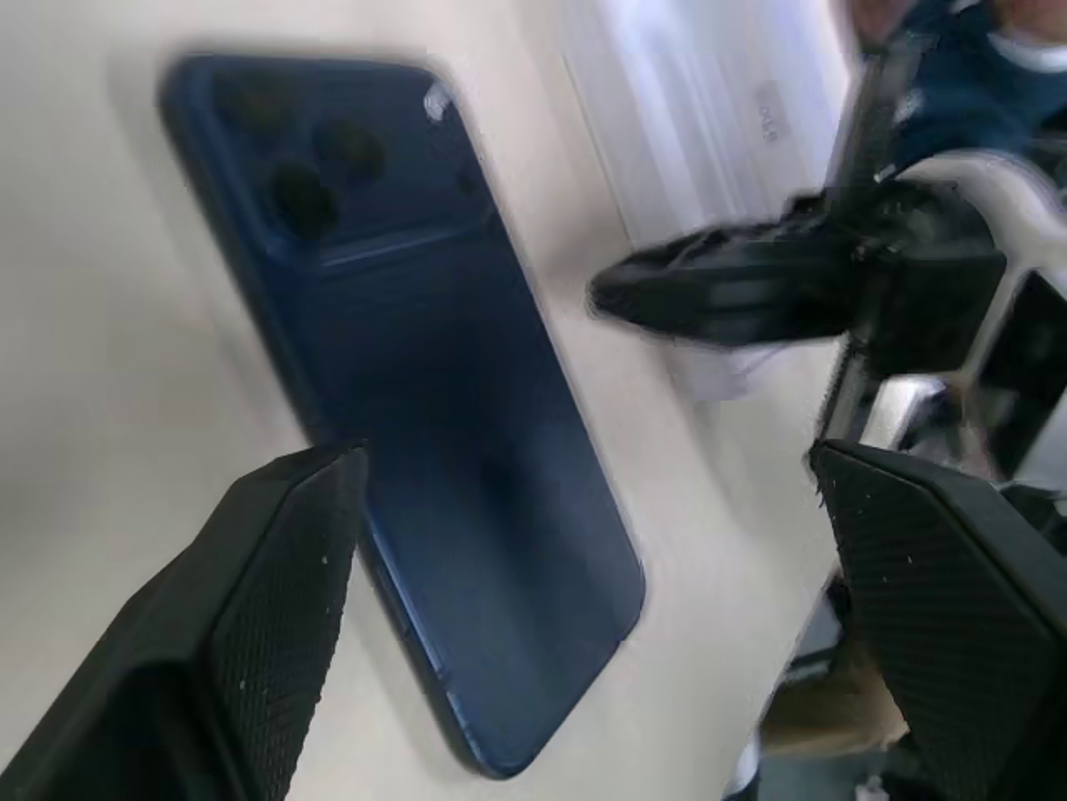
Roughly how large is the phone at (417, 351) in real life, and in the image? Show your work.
Real size ≈ 16.9 cm
Endpoints: (286, 58), (576, 703)
Apparent size = √((576 - 286)² + (703 - 58)²) = 707 px
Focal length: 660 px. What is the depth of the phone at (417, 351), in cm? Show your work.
Depth = focal length · real size / apparent size = 660 · 16.9 / 707 = 15.8 cm
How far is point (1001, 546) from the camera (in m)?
0.064
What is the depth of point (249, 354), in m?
0.128
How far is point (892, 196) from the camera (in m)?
0.174
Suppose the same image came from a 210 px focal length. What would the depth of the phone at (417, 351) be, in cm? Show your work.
Depth = focal length · real size / apparent size = 210 · 16.9 / 707 = 5.0 cm
